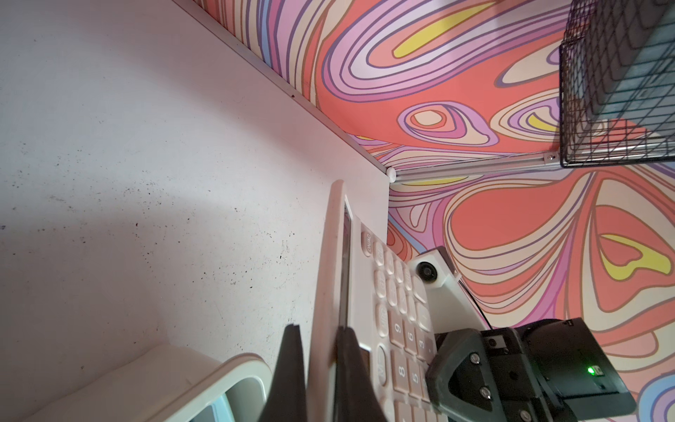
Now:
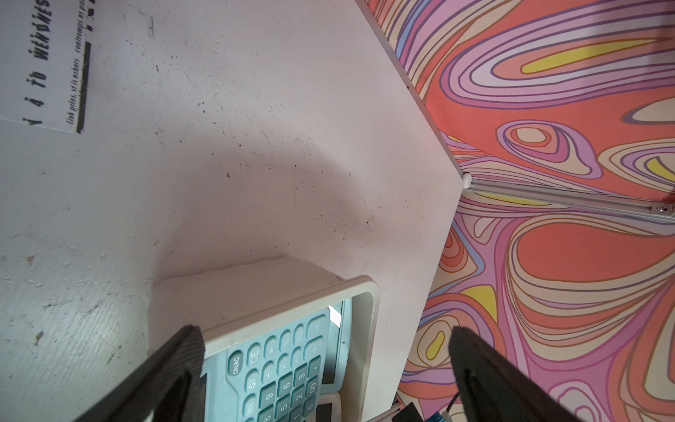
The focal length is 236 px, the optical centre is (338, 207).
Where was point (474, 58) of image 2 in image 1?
[346, 51]
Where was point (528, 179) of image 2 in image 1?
[442, 158]
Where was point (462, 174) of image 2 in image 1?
[385, 170]
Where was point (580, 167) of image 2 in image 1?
[479, 137]
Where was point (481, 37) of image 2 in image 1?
[341, 28]
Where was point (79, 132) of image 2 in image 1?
out of view
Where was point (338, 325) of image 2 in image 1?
out of view
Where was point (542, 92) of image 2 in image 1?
[421, 73]
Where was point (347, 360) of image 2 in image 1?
out of view
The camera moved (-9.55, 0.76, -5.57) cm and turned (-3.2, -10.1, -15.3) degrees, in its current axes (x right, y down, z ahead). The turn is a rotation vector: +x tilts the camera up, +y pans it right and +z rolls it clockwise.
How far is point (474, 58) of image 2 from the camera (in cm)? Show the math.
Same point in image 1: (346, 51)
Lens distortion: small, but non-square pixels can throw off triangulation
Depth ≈ 40.5 cm
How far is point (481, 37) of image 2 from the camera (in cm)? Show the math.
Same point in image 1: (341, 28)
Lens distortion: small, but non-square pixels can throw off triangulation
Depth ≈ 36.8 cm
